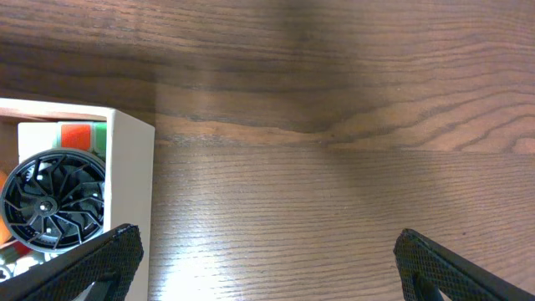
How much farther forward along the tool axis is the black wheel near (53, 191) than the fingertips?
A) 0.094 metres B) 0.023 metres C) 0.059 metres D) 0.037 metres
D
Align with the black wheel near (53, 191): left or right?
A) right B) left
B
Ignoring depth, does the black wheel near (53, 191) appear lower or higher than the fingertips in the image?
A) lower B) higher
B
